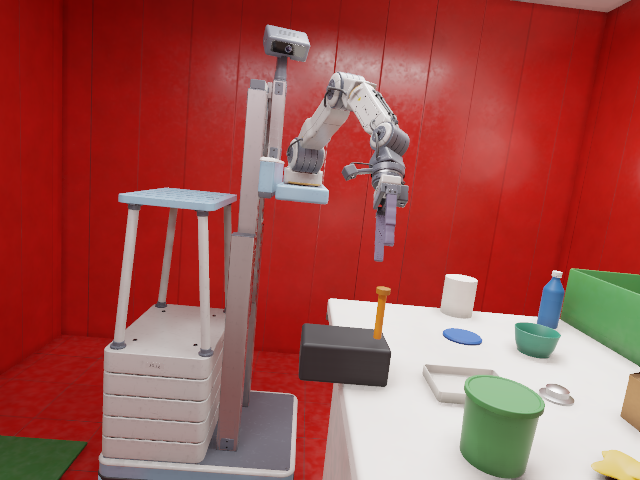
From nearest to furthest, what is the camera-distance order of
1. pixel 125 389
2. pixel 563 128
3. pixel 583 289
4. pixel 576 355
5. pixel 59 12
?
pixel 576 355, pixel 583 289, pixel 125 389, pixel 59 12, pixel 563 128

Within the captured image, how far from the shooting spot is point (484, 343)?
115.4 centimetres

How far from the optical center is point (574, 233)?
2.80m

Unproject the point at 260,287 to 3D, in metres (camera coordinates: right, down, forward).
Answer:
(-0.407, 0.325, 2.908)

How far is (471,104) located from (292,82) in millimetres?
1162

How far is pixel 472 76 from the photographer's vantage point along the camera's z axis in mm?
2723

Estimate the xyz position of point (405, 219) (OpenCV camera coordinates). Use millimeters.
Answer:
(575, -138, 2862)

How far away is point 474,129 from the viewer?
2.78 meters

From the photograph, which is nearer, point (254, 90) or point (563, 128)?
point (254, 90)

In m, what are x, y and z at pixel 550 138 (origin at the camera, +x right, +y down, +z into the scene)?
(1.518, -0.669, 2.803)

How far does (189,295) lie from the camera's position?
290.2cm

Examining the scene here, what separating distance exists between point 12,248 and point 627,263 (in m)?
3.37

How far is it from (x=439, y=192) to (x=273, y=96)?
5.365 ft

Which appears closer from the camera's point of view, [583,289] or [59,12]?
[583,289]

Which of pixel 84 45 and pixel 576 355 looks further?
pixel 84 45

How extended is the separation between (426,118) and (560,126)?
2.919 feet

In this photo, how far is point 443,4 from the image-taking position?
8.684ft

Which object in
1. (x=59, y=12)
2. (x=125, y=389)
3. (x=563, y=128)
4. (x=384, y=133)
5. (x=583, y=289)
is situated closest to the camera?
(x=384, y=133)

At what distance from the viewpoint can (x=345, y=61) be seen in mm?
2684

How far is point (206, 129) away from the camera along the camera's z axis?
272.6 cm

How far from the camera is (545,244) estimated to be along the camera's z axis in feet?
9.58

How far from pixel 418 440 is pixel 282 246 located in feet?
7.32

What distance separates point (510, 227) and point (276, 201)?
1.59 m
